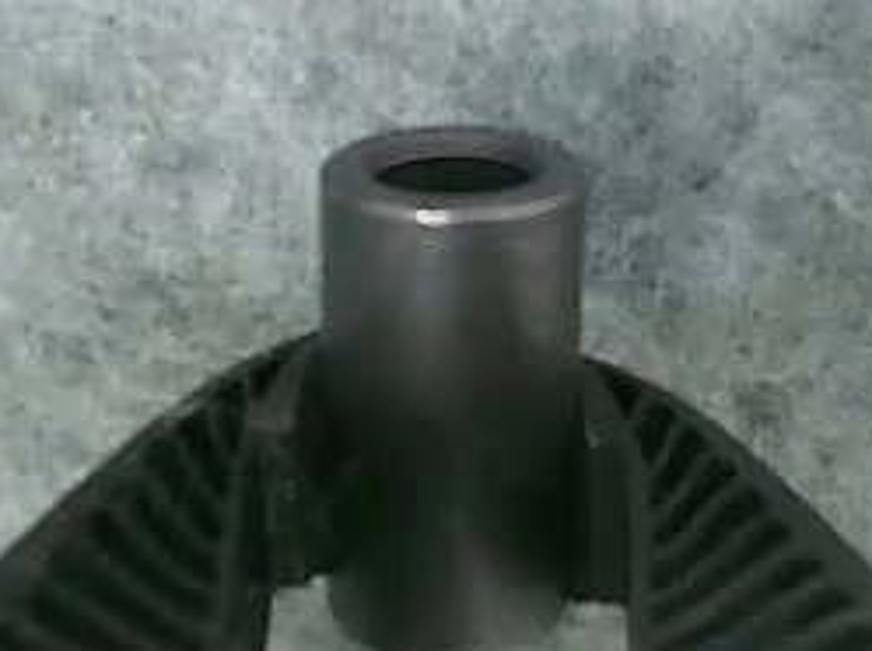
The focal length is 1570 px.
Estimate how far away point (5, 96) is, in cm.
13.1
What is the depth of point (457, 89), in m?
0.138
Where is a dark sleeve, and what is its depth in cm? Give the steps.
Location: (450, 316)
Endpoints: (323, 395), (579, 395)
Span in the image = 579 - 323 = 256 px
Physical span ~ 1.9 cm
Depth = focal length * physical span / span in the image = 1570 * 1.9 / 256 = 11.7 cm
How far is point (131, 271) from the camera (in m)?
0.132
